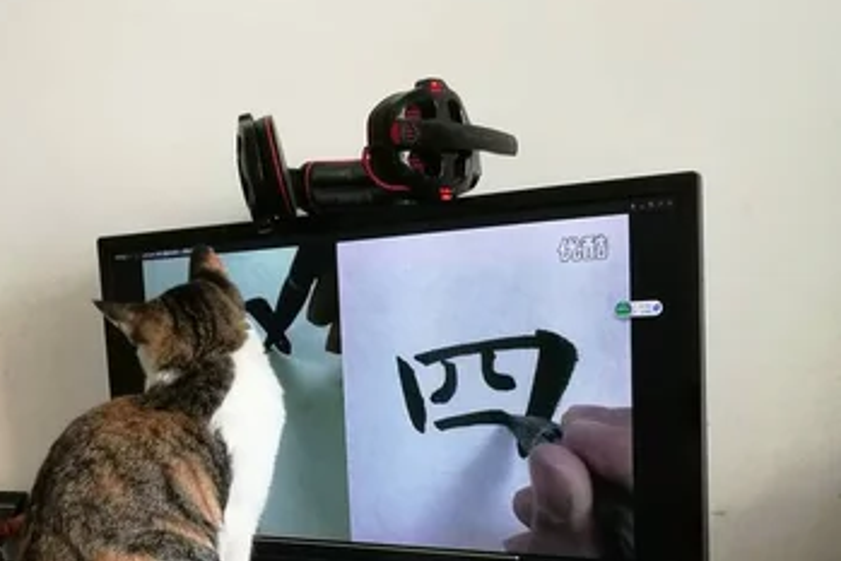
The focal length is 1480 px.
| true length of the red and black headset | 213 millimetres |
